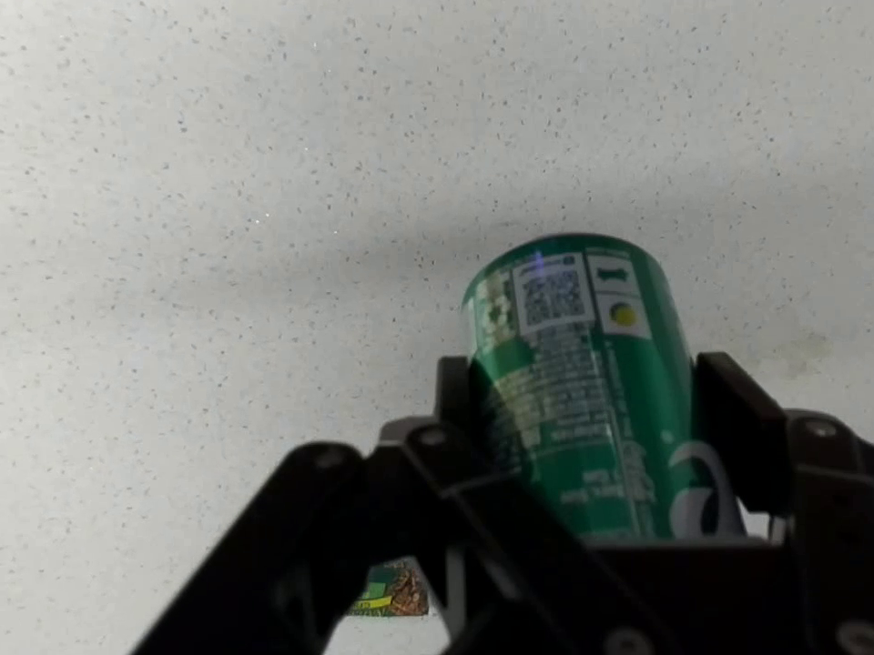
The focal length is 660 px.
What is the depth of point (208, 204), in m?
0.391
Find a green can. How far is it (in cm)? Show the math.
Position in the image: (579, 360)
Opposite edges: (484, 435), (692, 370)
Apparent span = √((692 − 484)² + (435 − 370)²) = 218 px
Real span ≈ 5.0 cm
Distance from the camera = focal length × real span / apparent span = 660 × 5.0 / 218 = 15.1 cm
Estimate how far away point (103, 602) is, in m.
0.468
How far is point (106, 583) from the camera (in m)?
0.464
